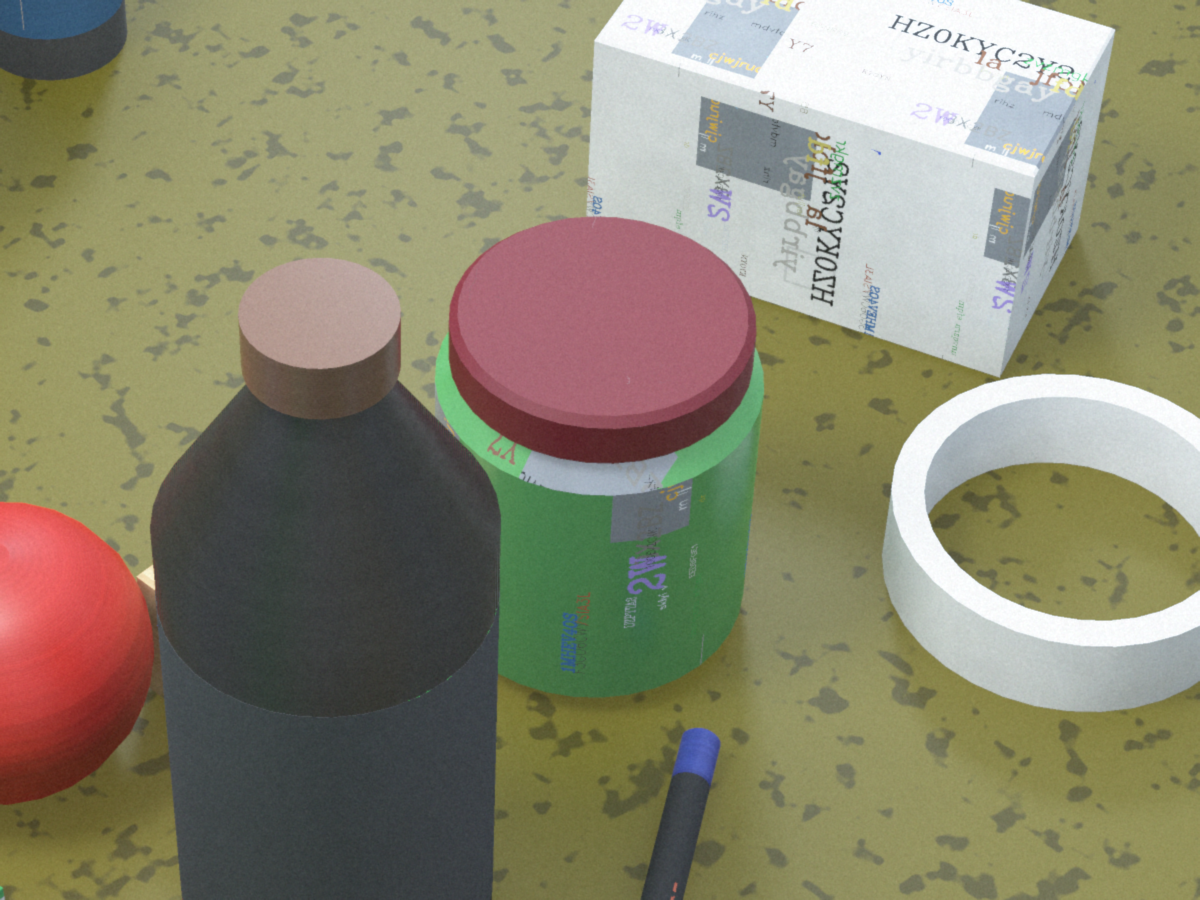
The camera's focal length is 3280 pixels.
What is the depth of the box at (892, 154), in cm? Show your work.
Real size ≈ 14.2 cm
Opposite edges: (593, 65), (1080, 210)
Size in pixels = √((1080 − 593)² + (210 − 65)²) = 508 px
Depth = focal length × real size / size in pixels = 3280 × 14.2 / 508 = 91.7 cm
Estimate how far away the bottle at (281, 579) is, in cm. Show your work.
Real size ≈ 6.7 cm
Opposite edges: (154, 579), (499, 579)
Size in pixels = 499 − 154 = 345 px
Depth = focal length × real size / size in pixels = 3280 × 6.7 / 345 = 63.7 cm
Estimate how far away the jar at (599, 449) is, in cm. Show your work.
Real size ≈ 11.4 cm
Opposite edges: (599, 217), (599, 697)
Size in pixels = 697 − 217 = 480 px
Depth = focal length × real size / size in pixels = 3280 × 11.4 / 480 = 77.9 cm
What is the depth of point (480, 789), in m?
0.69
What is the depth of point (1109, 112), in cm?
95.0
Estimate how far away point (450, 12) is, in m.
0.97
